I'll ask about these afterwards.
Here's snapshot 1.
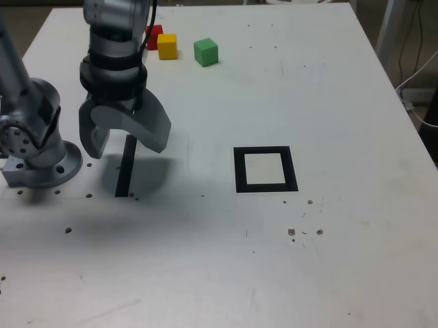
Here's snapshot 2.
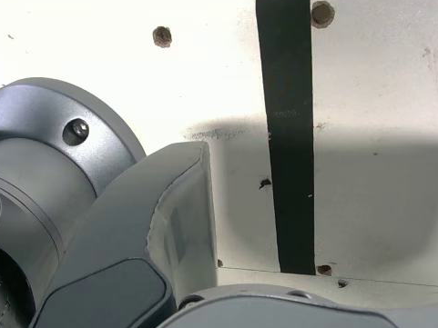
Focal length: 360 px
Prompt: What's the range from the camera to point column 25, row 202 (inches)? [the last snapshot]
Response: Close to 5.5 in.

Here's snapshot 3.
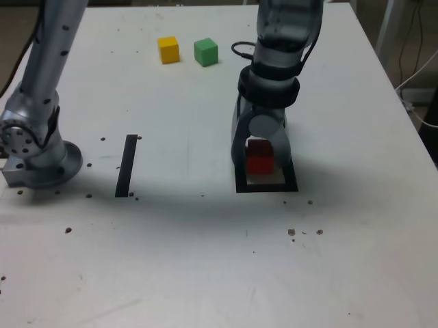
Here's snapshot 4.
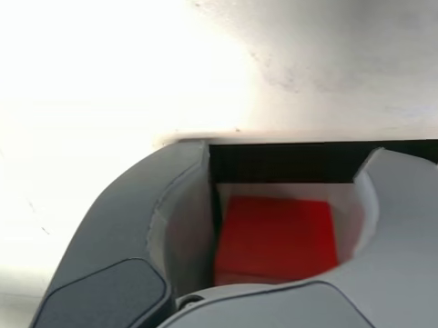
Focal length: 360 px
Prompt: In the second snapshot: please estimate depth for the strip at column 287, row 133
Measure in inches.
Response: Roughly 6.4 in.

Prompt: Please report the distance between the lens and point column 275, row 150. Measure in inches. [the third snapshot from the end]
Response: That's 6.6 in.

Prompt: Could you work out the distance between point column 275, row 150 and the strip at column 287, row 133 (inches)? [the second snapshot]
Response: Roughly 0.4 in.

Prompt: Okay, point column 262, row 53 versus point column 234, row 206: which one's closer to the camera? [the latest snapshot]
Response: Point column 262, row 53, it seems.

